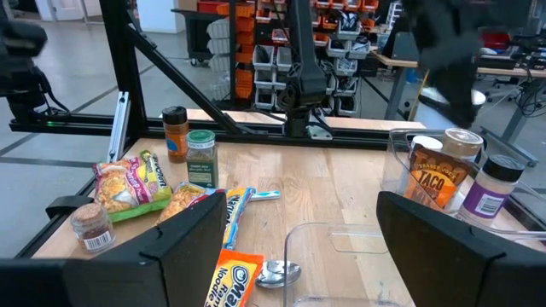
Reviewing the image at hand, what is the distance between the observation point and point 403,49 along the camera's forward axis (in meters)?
2.010

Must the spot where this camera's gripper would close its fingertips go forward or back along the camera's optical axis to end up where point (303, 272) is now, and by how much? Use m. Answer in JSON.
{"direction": "forward", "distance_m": 0.244}

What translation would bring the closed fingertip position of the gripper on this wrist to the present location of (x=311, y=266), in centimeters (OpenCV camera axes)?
(3.9, 12.9, 25.3)

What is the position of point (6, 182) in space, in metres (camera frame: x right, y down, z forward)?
(-1.729, 0.180, 1.760)

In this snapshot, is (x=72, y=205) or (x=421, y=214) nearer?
(x=421, y=214)

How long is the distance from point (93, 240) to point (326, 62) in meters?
2.106

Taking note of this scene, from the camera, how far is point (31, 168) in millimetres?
1911

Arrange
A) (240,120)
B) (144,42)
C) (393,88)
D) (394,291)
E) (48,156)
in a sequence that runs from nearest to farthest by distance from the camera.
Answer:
1. (394,291)
2. (144,42)
3. (240,120)
4. (48,156)
5. (393,88)

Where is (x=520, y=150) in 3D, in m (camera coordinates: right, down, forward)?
(2.262, -0.041, 2.498)

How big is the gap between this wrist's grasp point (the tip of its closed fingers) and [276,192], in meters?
0.376

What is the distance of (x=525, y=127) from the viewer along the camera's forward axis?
298.9 centimetres

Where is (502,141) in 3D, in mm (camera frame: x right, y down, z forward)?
(2192, -125, 2610)

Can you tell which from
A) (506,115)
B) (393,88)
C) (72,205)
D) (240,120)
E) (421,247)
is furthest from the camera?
(506,115)

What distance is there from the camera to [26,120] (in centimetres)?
60.5

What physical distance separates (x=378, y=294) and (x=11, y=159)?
2628mm

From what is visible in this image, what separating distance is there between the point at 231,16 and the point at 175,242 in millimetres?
2571

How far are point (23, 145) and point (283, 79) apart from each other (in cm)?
213.8

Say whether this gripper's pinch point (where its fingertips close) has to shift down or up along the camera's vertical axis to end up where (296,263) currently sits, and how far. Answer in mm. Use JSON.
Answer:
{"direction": "down", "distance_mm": 126}

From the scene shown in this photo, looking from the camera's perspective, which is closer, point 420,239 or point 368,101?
point 420,239

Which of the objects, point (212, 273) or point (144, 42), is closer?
point (212, 273)

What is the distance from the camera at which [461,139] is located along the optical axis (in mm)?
453

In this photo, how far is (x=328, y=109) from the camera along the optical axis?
2304mm

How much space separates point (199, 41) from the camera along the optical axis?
3.378 metres

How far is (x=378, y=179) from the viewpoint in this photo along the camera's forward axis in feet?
1.793

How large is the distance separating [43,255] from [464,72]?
0.545 meters

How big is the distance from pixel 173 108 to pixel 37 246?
290 mm

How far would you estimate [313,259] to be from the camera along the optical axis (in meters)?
0.372
